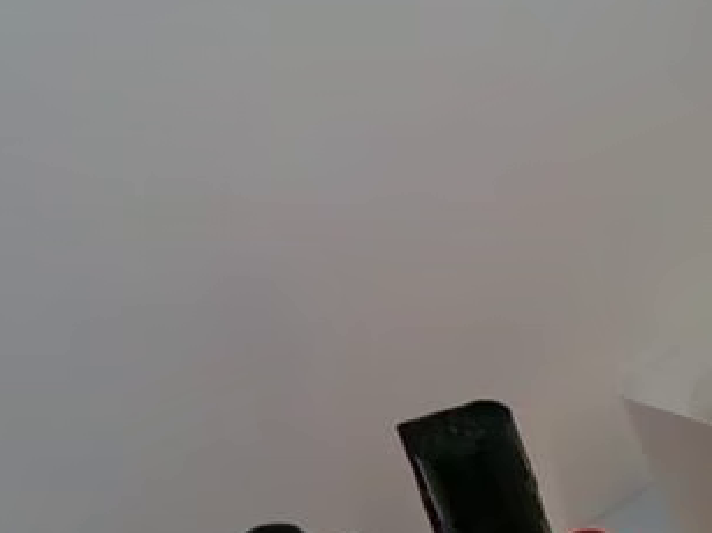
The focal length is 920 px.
The depth of the surface at (469,397) is 53cm.
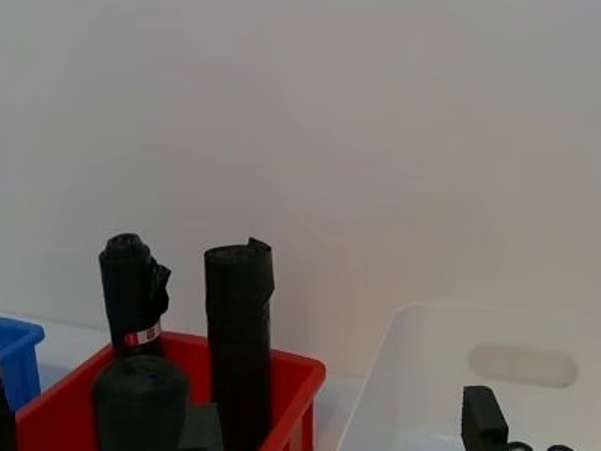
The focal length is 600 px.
The depth of the surface at (156,347) is 47cm.
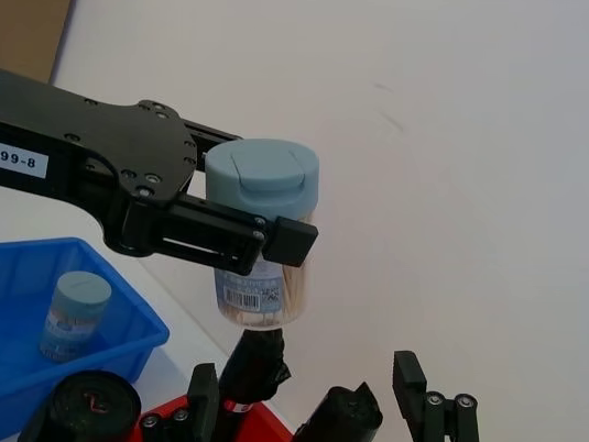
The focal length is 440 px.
The depth of the surface at (296,334) is 50cm.
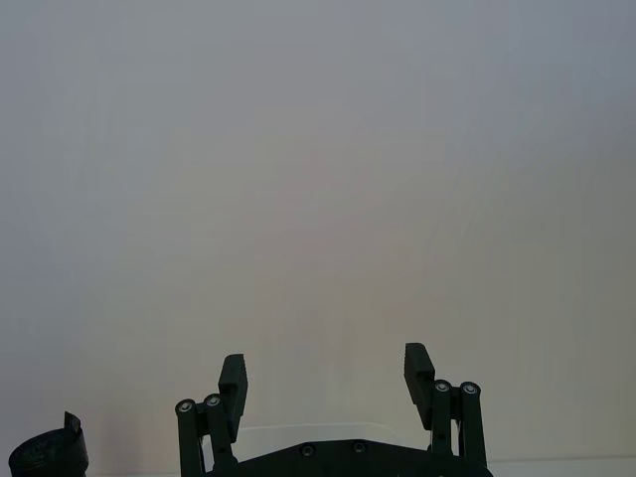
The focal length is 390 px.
The depth of the surface at (558,89) is 37cm.
